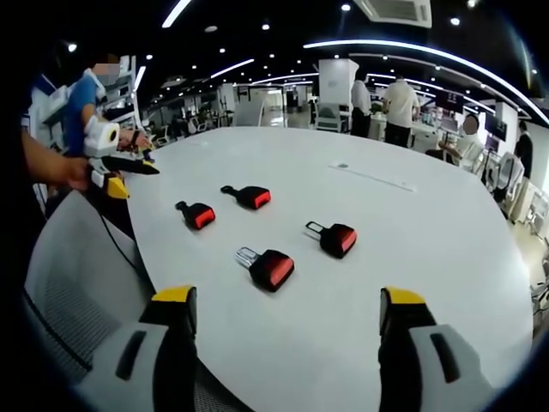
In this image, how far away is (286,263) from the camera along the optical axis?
23.1 cm

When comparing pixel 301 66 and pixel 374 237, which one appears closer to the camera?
pixel 374 237

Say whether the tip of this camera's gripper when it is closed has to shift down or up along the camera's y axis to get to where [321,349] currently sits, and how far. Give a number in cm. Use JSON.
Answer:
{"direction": "down", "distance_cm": 9.1}

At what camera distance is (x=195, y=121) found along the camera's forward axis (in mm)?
4880

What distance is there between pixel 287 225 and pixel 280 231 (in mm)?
21

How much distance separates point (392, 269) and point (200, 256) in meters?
0.313

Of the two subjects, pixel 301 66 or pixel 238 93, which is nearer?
pixel 301 66

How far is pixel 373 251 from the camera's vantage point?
266 millimetres

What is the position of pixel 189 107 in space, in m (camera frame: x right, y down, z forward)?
(-3.364, -3.730, 5.208)

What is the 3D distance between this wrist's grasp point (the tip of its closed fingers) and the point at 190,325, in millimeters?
75

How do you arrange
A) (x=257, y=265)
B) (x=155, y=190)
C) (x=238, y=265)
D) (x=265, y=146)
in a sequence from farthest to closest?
(x=265, y=146), (x=155, y=190), (x=238, y=265), (x=257, y=265)

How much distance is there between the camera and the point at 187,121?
4.758 metres

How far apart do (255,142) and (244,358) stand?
37.95 inches

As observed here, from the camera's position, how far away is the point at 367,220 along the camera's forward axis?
333 millimetres

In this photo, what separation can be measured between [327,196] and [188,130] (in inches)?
234.73

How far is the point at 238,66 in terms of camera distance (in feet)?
14.944

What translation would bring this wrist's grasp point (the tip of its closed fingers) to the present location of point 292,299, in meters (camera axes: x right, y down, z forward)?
(0.009, 0.053, 0.085)

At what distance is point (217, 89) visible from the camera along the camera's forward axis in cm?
536.3

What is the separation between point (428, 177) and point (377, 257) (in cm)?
51.3

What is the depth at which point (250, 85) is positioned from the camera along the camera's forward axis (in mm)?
5336

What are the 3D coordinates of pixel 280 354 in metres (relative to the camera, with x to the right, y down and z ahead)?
(-0.001, 0.156, 0.151)

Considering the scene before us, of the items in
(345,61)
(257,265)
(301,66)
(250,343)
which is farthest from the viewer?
(301,66)

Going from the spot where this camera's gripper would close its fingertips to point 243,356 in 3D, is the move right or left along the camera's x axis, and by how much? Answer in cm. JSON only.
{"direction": "left", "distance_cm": 4.6}

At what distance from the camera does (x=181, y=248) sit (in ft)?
0.969

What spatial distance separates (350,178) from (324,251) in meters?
0.295

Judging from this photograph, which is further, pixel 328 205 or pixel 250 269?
pixel 328 205

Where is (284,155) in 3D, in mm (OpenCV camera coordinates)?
(11, -216, 698)
